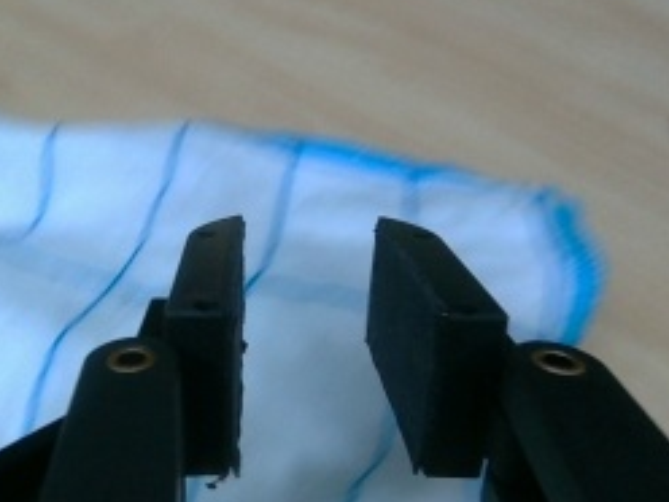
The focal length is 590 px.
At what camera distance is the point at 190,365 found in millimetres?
74

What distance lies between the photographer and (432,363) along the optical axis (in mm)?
78

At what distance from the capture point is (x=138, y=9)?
0.926 ft

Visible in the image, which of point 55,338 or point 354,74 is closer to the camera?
point 55,338

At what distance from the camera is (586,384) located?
0.233 feet

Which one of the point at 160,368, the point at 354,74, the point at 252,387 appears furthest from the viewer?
the point at 354,74

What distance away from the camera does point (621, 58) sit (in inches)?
11.17

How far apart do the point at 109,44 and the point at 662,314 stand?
0.831 ft

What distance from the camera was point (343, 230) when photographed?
221mm

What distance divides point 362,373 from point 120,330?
0.082 metres

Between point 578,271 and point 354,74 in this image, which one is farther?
point 354,74

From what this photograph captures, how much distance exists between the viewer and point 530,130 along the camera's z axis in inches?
10.05

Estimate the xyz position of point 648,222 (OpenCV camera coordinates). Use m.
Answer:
(0.114, -0.011, 0.234)

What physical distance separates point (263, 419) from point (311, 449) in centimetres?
1.7

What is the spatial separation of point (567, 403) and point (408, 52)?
0.773ft

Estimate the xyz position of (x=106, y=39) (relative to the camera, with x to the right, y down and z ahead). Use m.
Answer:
(-0.110, -0.103, 0.269)

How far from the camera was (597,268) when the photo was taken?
22.2 cm

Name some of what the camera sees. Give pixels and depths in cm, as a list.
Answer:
- cloth (122, 244): 21.0 cm
